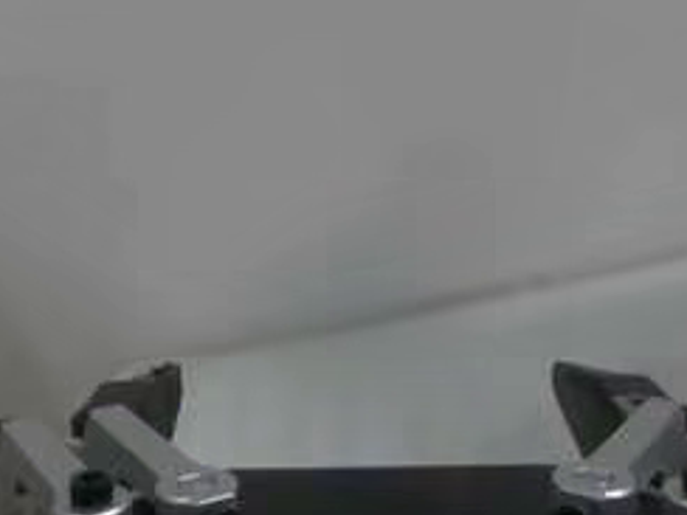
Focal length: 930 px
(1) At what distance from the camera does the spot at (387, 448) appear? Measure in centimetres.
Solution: Depth: 51.3 centimetres.
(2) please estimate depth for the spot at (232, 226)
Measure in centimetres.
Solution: It's about 71.9 centimetres away.
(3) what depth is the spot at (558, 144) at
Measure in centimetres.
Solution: The depth is 69.3 centimetres.
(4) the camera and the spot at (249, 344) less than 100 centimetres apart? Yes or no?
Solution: yes
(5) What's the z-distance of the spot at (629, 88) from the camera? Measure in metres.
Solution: It's about 0.680 metres away.
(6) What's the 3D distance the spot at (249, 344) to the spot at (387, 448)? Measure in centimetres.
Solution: Roughly 25.3 centimetres in a straight line.
